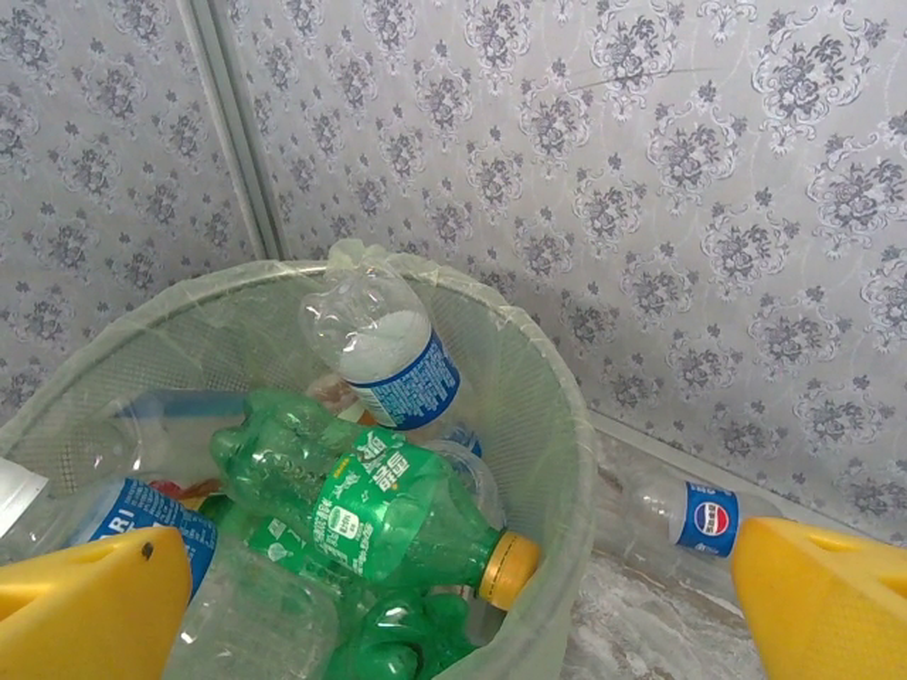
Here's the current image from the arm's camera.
<question>Passing an item from the spot of the blue-capped bottle @ x=370, y=329 to the spot of the cap @ x=508, y=573, which image direction does it move: right or left?</question>
<answer>Right.</answer>
<question>Were the wrist camera rolled upside down about its lens axis, would the cap @ x=508, y=573 show up to the right or left of the blue-capped bottle @ x=370, y=329?</question>
<answer>Left.</answer>
